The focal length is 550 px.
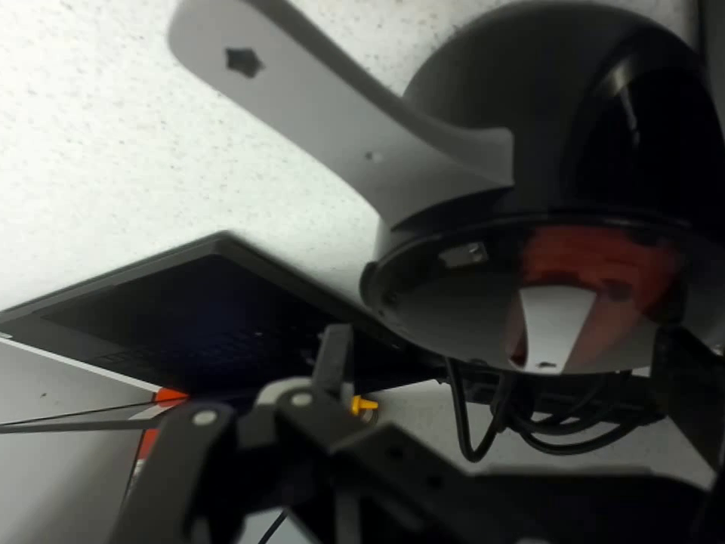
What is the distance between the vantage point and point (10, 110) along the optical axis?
0.254 meters

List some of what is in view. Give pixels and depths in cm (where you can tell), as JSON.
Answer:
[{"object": "dark laptop", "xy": [187, 316], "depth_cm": 43.8}, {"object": "glass lid", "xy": [429, 303]}, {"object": "red watermelon plushie", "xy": [595, 254], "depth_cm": 12.7}]

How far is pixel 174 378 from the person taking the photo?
0.633 m

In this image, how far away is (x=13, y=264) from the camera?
1.398ft

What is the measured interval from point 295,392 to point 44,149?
0.229 m

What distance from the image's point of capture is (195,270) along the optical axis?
0.355 metres

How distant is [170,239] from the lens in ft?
1.149

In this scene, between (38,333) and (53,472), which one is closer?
(38,333)

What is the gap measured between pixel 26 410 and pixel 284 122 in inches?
29.54

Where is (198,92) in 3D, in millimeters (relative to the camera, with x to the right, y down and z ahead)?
(-65, -71, 224)

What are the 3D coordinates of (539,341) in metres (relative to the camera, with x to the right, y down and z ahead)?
(0.053, 0.021, 0.164)

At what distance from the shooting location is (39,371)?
729 millimetres

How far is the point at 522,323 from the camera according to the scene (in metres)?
0.157

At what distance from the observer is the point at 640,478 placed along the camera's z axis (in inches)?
3.63

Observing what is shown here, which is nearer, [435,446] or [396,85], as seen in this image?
[396,85]

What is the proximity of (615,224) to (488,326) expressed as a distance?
54mm

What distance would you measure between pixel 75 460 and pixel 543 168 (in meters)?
0.814

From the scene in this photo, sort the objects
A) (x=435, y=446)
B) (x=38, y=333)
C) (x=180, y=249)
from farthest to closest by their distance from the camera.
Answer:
(x=435, y=446) > (x=38, y=333) > (x=180, y=249)
